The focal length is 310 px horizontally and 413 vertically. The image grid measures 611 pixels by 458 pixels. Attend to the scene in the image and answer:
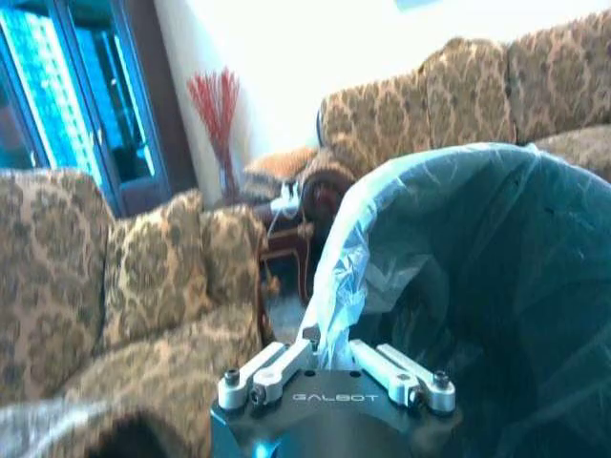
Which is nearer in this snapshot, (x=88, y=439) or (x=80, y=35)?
(x=88, y=439)

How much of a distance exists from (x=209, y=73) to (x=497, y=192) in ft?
8.56

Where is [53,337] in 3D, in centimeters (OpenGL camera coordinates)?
(-81.8, -25.6, -97.5)

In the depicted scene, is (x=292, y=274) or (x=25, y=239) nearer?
(x=25, y=239)

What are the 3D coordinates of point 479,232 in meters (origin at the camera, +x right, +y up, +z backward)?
(0.128, -0.001, -0.233)

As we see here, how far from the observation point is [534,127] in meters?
1.96

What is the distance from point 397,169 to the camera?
0.20m

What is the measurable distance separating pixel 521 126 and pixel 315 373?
2353 millimetres

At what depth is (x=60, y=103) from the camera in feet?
7.32

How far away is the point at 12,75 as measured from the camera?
7.194 ft

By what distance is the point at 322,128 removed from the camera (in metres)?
2.19

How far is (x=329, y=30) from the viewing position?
7.591 feet

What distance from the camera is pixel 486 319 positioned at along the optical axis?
10.14 inches

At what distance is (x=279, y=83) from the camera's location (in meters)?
2.43

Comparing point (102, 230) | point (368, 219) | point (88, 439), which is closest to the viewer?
point (368, 219)

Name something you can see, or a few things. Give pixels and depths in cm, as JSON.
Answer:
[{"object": "translucent bag", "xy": [382, 219], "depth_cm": 20.6}]

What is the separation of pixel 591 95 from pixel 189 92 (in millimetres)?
2671

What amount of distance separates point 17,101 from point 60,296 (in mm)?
1955
